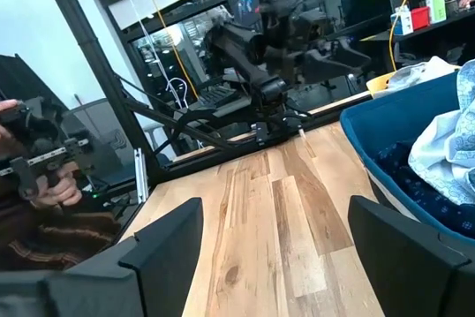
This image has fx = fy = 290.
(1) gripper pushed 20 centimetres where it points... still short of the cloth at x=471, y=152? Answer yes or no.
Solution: no
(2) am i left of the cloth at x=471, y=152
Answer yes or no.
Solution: yes
